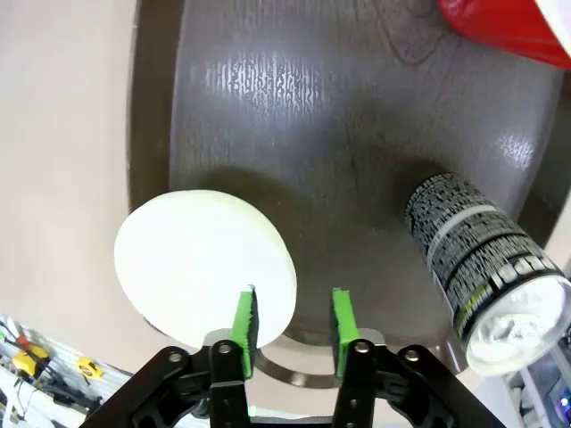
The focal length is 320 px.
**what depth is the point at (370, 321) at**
25.1 cm.

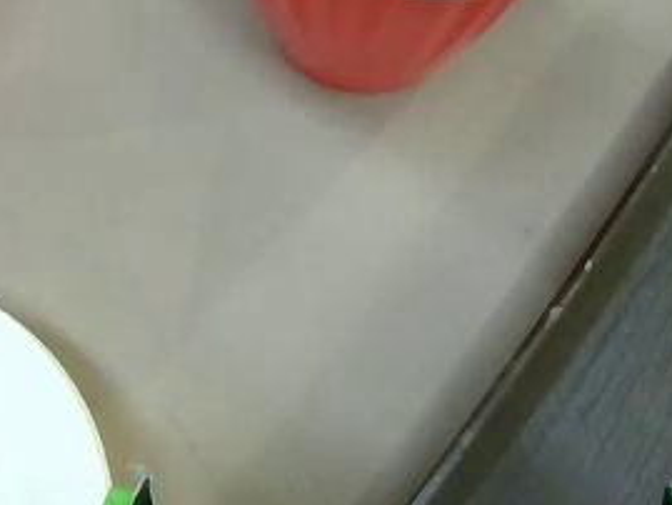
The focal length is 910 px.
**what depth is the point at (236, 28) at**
26.5 cm.

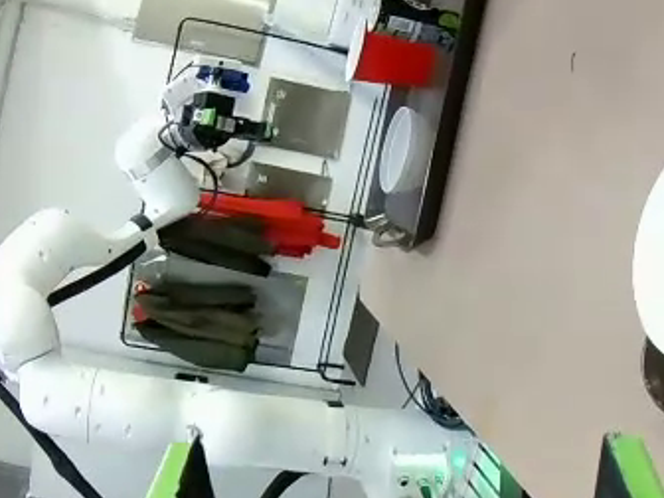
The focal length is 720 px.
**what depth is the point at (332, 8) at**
411.8 cm.

